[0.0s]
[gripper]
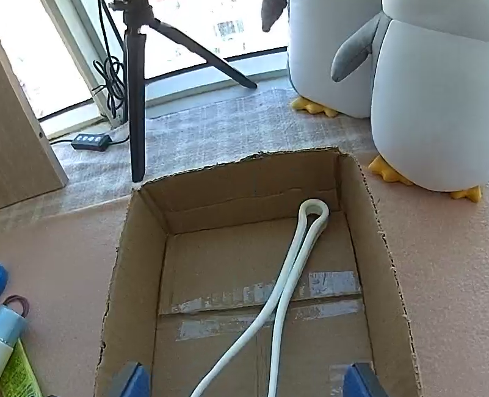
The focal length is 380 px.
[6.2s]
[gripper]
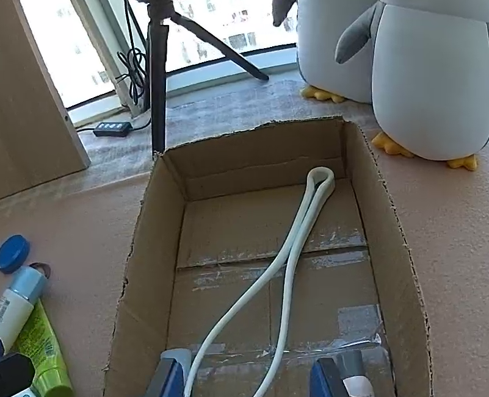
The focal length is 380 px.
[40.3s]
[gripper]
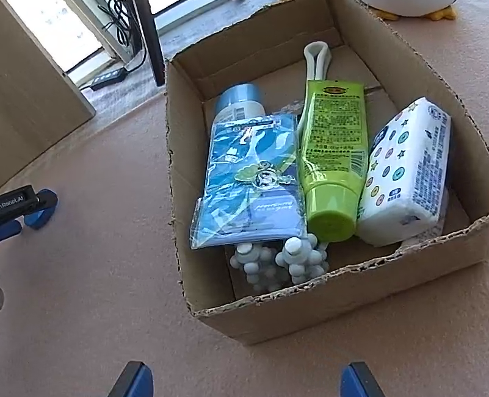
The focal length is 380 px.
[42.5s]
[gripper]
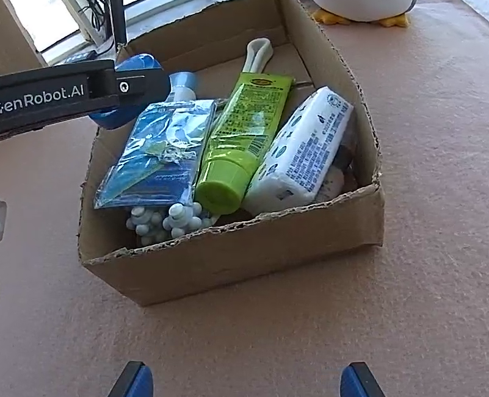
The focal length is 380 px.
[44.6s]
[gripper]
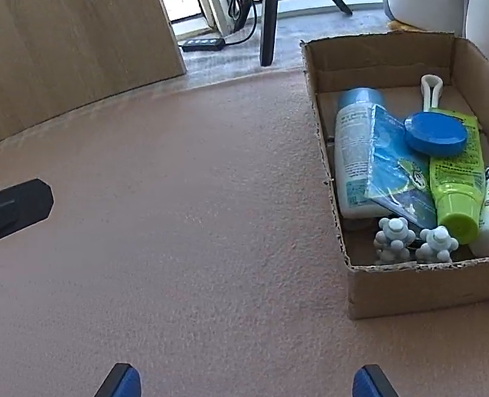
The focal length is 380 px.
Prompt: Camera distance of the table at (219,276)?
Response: about 267 mm

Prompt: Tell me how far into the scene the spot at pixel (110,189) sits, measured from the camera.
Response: about 367 mm

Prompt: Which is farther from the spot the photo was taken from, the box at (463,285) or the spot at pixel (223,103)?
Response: the spot at pixel (223,103)

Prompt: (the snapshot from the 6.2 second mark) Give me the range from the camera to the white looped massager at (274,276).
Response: about 272 mm

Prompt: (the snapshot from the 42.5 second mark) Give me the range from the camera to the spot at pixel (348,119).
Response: about 211 mm

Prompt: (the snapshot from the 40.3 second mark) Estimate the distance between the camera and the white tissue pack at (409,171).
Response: about 166 mm

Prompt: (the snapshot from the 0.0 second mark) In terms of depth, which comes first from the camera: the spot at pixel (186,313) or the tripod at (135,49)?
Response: the spot at pixel (186,313)

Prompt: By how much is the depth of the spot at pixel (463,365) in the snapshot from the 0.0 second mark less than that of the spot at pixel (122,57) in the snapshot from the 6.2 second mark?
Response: 278 mm

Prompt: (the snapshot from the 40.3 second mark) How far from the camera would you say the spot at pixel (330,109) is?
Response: about 256 mm

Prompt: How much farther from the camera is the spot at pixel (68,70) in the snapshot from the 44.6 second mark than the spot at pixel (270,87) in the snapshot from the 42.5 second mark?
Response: 195 mm

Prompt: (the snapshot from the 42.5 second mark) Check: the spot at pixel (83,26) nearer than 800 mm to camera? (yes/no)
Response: yes

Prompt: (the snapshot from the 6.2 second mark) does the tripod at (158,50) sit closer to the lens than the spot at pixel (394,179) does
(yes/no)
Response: no

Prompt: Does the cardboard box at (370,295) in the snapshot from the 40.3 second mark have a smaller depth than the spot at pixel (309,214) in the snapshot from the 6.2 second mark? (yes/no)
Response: yes

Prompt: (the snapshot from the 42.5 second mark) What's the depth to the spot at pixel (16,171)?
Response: about 397 mm

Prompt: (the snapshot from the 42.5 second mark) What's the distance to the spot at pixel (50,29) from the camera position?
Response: about 557 mm

